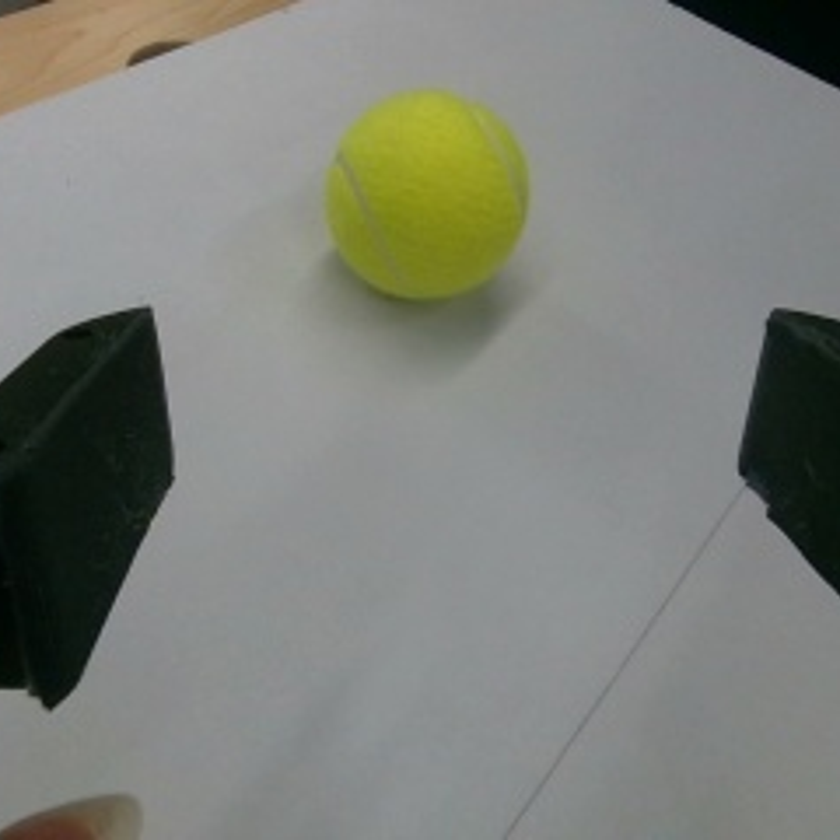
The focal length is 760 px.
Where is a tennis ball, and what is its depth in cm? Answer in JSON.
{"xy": [428, 194], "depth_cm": 22.3}
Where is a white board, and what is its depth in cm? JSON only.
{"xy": [404, 596], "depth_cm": 20.3}
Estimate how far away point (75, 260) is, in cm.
25.7
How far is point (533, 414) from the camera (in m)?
0.246
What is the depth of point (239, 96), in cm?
32.4
